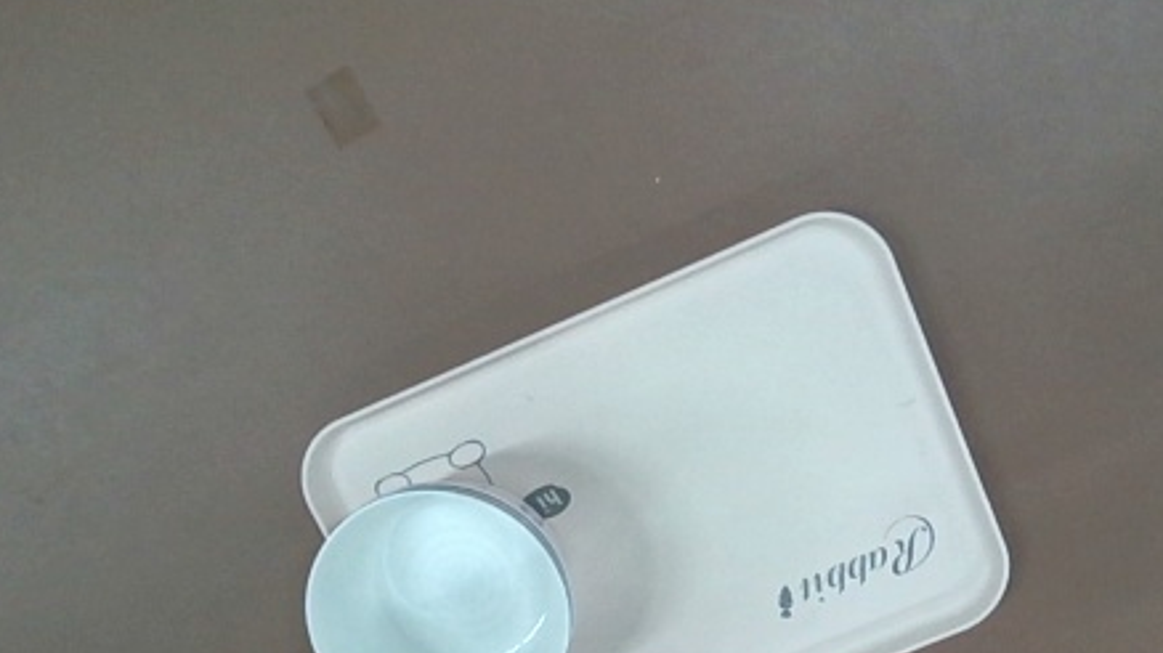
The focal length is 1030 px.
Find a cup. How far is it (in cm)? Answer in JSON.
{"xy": [442, 601], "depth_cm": 50.6}
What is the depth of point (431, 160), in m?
0.473
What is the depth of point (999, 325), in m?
0.490
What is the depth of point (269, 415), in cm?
50.0
